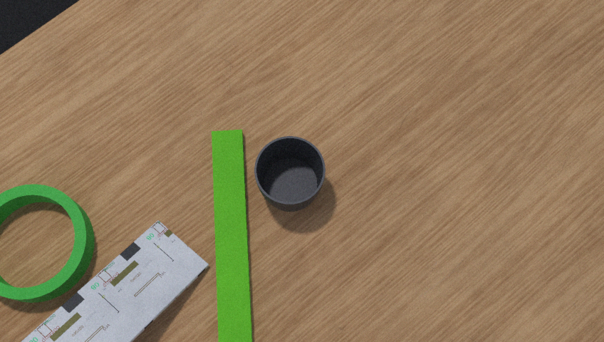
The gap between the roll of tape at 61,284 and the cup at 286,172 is 14.4 centimetres.
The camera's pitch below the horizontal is 74°.
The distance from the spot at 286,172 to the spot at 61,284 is 20.5 centimetres.
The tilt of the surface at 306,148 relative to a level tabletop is 87°.
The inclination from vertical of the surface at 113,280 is 71°.
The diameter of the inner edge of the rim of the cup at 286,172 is 5.4 centimetres.
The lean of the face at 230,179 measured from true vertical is 90°.
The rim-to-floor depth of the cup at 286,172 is 4.2 centimetres.
